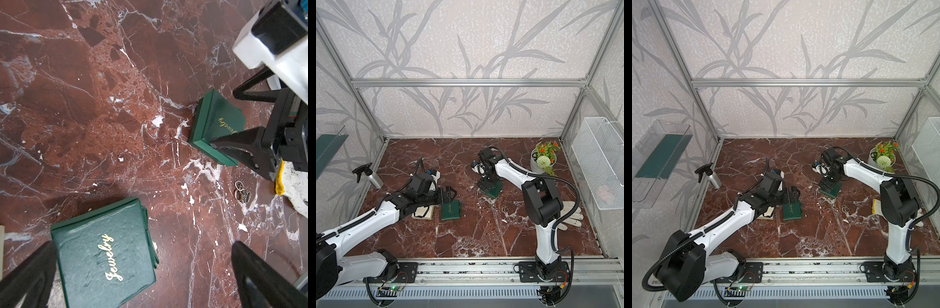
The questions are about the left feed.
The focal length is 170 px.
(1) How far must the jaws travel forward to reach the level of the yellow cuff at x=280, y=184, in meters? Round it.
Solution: 0.25
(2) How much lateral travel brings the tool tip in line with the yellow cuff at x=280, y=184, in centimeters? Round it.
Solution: 30 to the right
